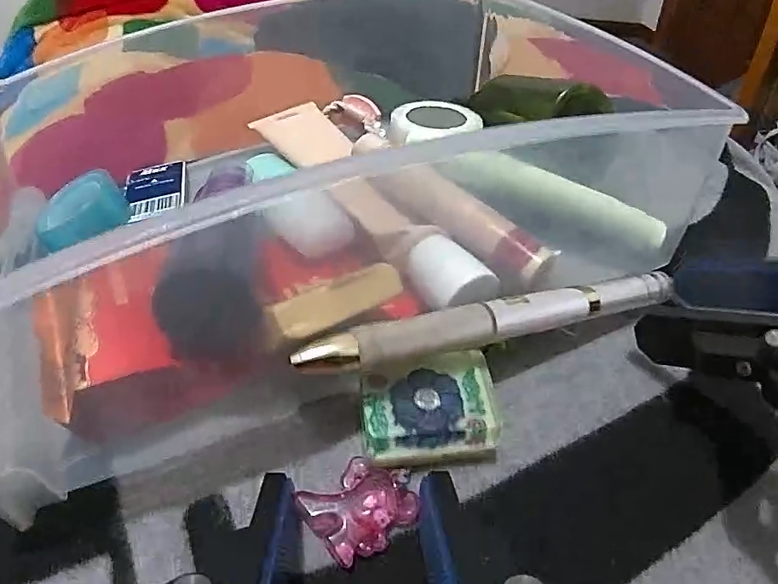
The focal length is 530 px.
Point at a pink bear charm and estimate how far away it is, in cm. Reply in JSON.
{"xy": [356, 513], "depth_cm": 12.5}
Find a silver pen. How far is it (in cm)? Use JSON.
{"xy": [486, 319], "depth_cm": 13.3}
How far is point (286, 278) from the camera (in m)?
0.106
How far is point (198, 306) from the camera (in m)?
0.101
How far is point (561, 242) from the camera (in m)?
0.137
